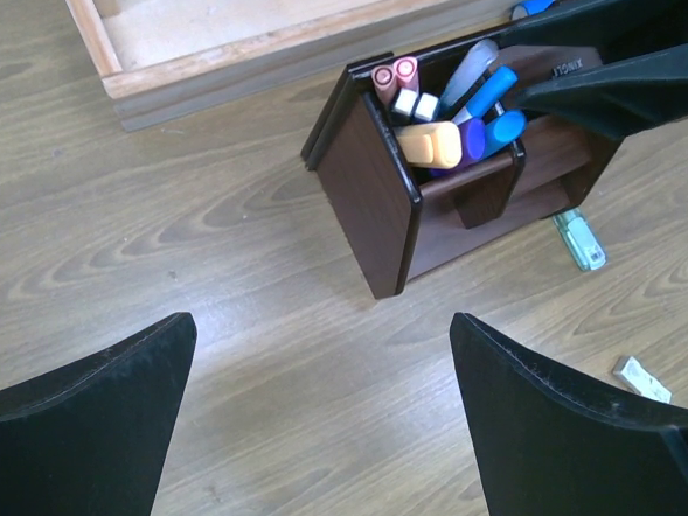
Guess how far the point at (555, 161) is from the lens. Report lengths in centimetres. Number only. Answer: 33.7
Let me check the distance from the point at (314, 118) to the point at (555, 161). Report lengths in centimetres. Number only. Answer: 19.6
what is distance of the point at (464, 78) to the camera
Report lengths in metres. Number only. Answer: 0.254
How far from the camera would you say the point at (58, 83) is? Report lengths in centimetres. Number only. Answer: 35.2
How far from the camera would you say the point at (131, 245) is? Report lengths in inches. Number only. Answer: 13.4
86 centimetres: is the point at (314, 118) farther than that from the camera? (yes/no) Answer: no
